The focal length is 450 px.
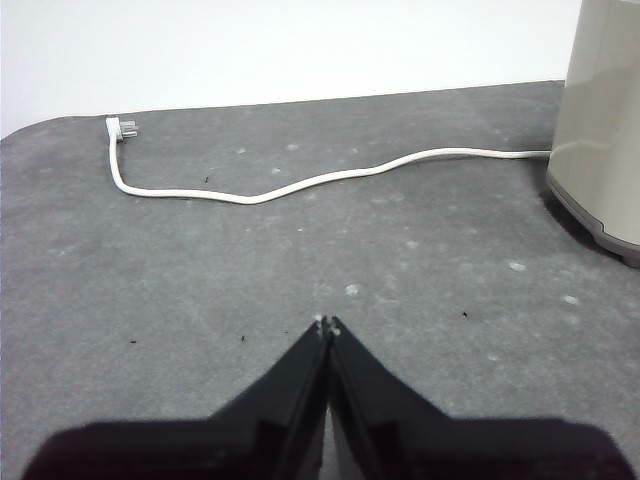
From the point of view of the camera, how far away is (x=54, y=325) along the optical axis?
0.32 m

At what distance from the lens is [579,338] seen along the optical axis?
10.86 inches

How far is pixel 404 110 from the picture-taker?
0.65 meters

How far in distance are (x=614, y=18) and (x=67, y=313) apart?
0.42 meters

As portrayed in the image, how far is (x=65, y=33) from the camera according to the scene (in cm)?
64.5

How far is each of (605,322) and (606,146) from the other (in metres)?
0.12

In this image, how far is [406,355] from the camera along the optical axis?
27.3cm

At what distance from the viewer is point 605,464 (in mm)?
53

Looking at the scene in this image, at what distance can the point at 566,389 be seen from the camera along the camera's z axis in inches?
9.69

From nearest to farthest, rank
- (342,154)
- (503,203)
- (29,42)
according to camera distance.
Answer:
(503,203) → (342,154) → (29,42)

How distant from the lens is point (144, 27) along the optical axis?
25.60 inches

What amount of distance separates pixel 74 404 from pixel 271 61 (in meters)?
0.57

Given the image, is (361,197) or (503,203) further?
(361,197)

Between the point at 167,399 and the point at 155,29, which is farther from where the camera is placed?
the point at 155,29

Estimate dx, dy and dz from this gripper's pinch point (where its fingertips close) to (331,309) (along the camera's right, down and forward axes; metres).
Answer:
(0.003, 0.020, 0.178)

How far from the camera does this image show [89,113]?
2.337 ft

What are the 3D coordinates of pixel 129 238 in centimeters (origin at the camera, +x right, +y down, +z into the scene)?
(-17.5, -0.2, 40.3)

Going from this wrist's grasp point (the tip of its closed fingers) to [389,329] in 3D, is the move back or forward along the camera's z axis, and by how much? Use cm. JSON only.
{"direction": "forward", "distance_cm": 15.9}

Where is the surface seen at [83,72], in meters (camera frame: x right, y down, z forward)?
(-0.361, -0.249, 0.674)

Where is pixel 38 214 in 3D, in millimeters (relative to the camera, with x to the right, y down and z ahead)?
(-287, -26, 453)

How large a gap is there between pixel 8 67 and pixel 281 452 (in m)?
0.80

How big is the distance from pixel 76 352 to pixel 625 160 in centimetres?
37.7

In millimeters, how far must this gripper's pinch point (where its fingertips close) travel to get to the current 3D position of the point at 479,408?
147

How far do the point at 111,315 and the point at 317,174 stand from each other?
25.6cm

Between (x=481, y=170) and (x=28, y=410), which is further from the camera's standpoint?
(x=481, y=170)

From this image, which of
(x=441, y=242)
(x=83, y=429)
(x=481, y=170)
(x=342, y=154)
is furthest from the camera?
(x=342, y=154)

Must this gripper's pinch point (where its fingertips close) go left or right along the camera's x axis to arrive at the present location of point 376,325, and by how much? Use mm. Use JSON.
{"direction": "right", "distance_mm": 32}
